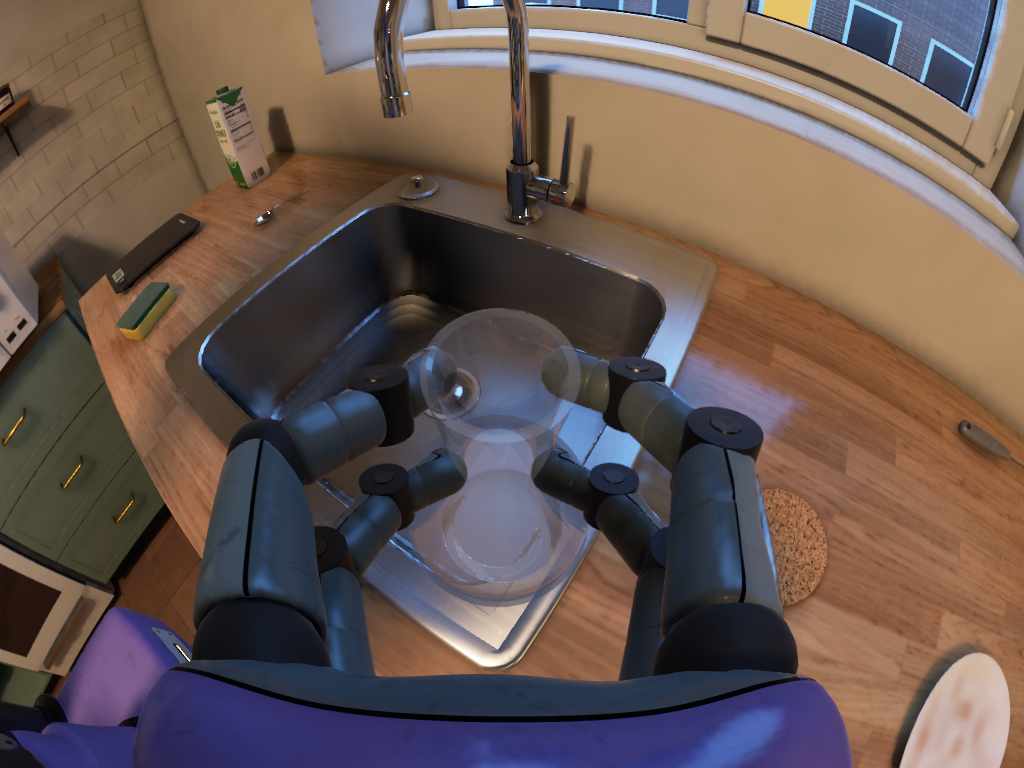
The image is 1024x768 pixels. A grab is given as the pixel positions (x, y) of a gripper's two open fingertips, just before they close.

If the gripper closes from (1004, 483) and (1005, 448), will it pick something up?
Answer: No

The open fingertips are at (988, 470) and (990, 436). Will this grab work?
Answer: Yes

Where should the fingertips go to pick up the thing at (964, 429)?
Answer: [[963, 413], [968, 454]]

